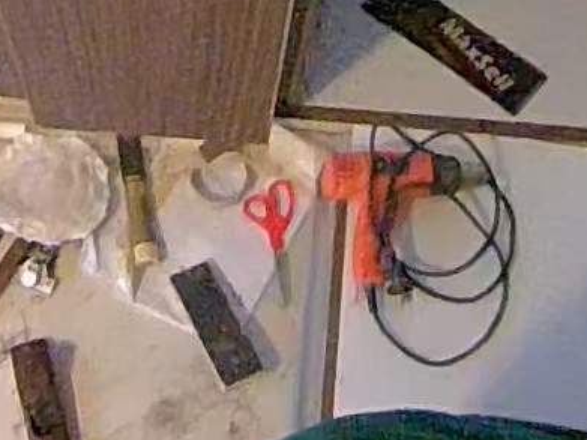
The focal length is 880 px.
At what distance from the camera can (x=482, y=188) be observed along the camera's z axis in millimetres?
1240

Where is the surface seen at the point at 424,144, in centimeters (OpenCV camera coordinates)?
(17.7, -10.2, 123.0)

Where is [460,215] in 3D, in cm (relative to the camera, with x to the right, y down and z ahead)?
(22.5, -0.6, 122.7)

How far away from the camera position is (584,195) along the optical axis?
1204 millimetres

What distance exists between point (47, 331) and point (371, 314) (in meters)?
0.428

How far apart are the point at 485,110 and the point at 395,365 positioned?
1.876 feet

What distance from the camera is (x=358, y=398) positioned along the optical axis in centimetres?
111.4

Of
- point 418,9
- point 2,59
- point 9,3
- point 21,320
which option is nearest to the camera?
point 9,3

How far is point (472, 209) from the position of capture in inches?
48.47

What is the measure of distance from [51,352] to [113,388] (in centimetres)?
9.5

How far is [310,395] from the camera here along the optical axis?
1.129 metres

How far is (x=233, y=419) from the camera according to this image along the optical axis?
1.125 m

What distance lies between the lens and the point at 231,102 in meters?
0.561

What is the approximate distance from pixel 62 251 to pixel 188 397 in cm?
26.2

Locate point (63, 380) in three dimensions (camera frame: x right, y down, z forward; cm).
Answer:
(-29.9, 20.9, 112.4)

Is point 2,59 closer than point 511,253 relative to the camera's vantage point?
Yes

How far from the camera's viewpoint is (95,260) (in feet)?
3.892

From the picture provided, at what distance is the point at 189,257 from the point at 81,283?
15.2cm

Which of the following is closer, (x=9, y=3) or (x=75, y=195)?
(x=9, y=3)

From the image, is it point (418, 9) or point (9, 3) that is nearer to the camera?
point (9, 3)

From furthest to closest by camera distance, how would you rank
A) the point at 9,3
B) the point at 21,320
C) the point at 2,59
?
the point at 21,320, the point at 2,59, the point at 9,3

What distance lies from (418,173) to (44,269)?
1.720ft

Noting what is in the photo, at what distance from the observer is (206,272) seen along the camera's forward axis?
3.971ft
